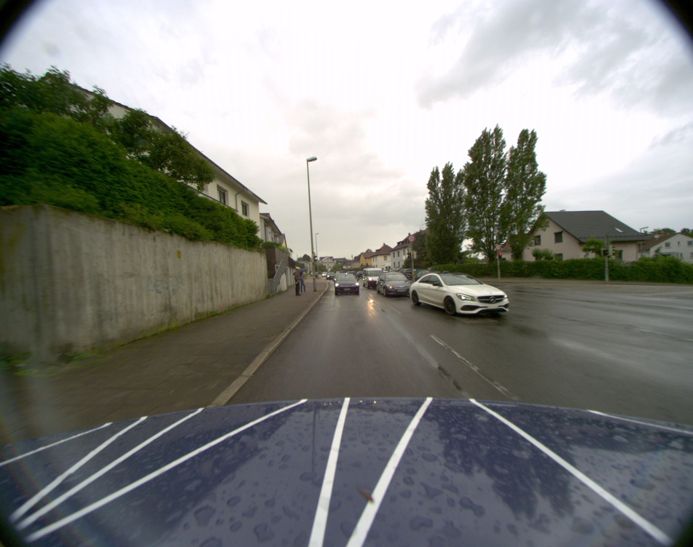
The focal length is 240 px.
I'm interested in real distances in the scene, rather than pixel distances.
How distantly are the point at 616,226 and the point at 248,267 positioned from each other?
145 ft

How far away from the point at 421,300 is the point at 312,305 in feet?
16.3

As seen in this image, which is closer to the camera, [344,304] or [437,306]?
[437,306]

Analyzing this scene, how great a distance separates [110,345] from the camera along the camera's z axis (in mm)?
4907

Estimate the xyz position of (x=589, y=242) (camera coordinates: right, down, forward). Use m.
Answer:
(25.01, -3.45, 25.18)

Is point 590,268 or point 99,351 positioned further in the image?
point 590,268

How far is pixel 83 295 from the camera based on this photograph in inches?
175

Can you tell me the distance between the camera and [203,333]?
263 inches

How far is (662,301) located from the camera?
1021cm

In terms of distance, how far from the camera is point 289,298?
600 inches

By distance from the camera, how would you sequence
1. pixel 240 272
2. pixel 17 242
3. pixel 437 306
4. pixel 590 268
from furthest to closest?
pixel 590 268 > pixel 240 272 > pixel 437 306 > pixel 17 242

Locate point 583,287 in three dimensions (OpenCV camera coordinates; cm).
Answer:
(1588, 76, 1641)

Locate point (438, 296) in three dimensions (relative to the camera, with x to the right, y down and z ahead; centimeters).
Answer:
(325, 71, 871)

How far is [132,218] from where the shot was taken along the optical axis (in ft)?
19.4

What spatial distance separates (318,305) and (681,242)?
95889mm

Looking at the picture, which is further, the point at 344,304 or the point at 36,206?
the point at 344,304

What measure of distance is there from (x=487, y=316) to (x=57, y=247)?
31.8 feet

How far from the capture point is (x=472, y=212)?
1115 inches

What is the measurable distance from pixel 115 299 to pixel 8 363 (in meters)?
1.63

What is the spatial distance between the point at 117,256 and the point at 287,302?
855 cm

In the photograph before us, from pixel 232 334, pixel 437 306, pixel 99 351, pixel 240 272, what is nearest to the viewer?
pixel 99 351

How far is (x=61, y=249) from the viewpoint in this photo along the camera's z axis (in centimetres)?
418

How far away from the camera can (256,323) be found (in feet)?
25.3
